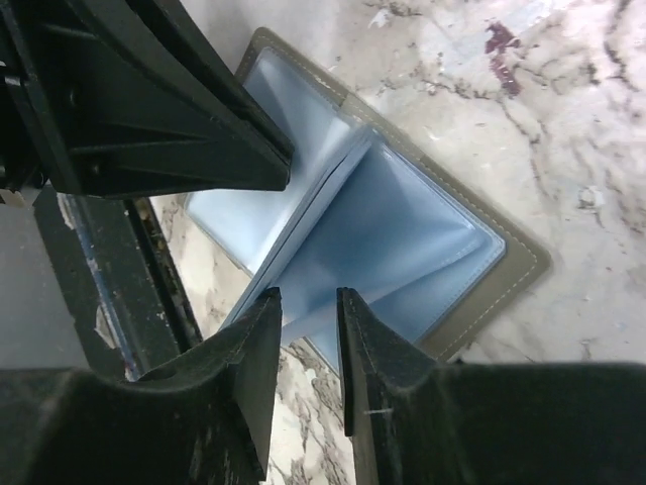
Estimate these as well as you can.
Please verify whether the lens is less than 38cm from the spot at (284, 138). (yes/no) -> Yes
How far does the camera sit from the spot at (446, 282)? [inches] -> 6.1in
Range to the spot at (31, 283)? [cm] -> 36.3cm
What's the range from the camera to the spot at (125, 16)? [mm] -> 110mm
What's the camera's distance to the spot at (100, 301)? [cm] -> 30.1cm
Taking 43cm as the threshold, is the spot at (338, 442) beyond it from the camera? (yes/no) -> No
